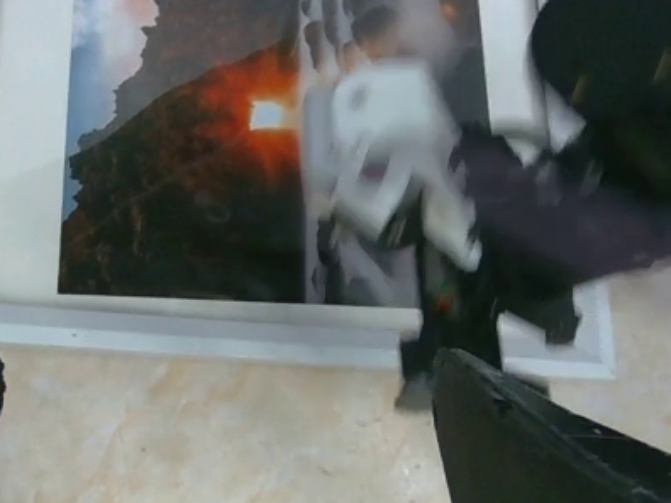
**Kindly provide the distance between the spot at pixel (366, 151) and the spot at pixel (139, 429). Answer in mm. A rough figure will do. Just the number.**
259

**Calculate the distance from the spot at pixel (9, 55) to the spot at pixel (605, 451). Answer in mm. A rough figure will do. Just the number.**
463

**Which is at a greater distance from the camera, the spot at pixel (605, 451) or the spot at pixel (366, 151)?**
spot at pixel (366, 151)

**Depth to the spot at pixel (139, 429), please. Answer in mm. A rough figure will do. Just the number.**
430

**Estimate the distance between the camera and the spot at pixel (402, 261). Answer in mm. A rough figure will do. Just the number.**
516

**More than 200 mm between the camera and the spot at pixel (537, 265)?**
yes

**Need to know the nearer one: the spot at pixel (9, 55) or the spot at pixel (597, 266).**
spot at pixel (597, 266)

